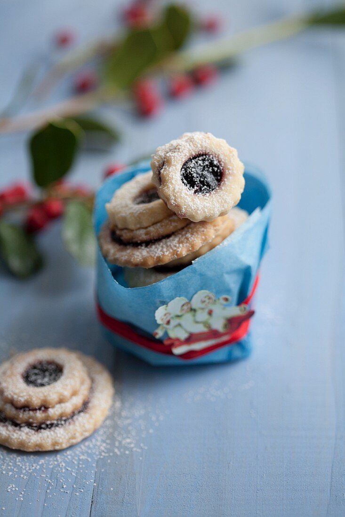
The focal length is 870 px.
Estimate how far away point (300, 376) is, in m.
0.405
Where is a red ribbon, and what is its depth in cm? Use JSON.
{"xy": [166, 348], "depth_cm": 39.2}
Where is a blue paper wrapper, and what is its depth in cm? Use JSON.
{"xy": [186, 289], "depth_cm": 37.3}
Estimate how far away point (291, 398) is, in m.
0.395
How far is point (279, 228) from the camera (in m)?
0.482
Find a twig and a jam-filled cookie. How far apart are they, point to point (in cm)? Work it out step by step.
Twig: pixel (240, 43), depth ≈ 60.2 cm
Jam-filled cookie: pixel (158, 246), depth ≈ 36.7 cm
Difference in the image plane ≈ 15.4 cm
Depth difference = 60.2 − 36.7 = 23.5 cm
Straight-line distance = √(difference in the image plane² + depth difference²) = √(15.4² + 23.5²) = 28.1 cm
